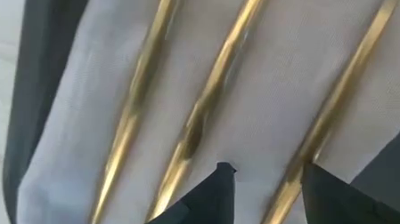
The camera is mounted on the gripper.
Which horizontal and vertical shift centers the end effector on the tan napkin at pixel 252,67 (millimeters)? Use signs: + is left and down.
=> 7, -40
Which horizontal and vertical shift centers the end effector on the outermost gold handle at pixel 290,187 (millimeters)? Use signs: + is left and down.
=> -8, 6
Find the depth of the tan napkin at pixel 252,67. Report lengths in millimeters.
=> 102
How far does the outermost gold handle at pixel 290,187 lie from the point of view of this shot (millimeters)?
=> 114
